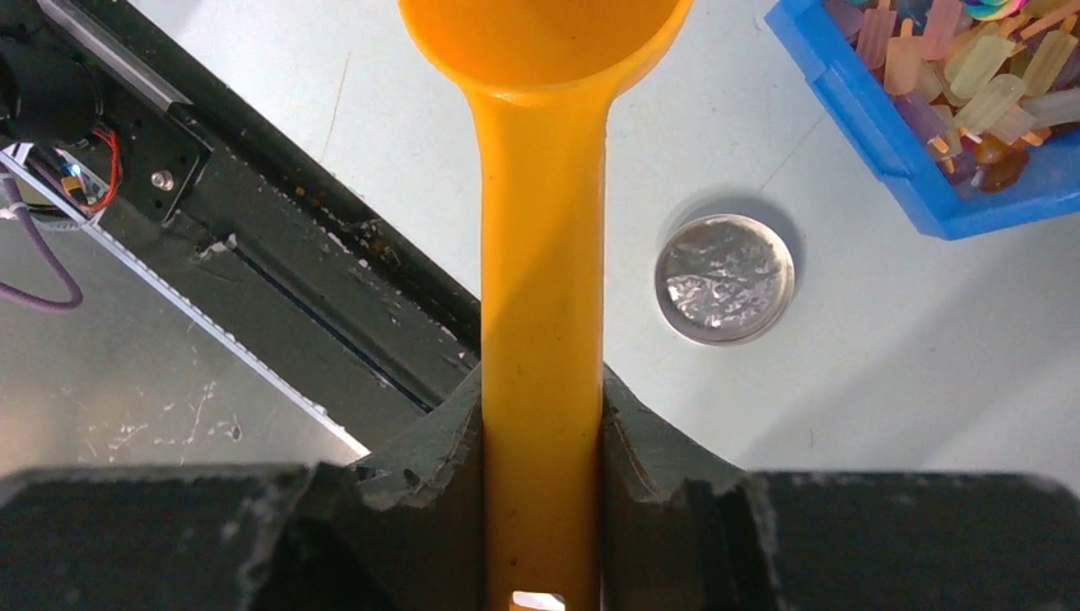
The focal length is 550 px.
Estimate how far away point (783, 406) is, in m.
0.372
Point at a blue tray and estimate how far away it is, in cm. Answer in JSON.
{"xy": [950, 213], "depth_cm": 27.7}
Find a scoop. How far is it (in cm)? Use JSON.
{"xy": [541, 57], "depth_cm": 9.9}
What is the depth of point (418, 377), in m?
0.405
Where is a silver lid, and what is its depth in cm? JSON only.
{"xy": [725, 266], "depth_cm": 35.3}
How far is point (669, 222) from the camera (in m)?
0.355
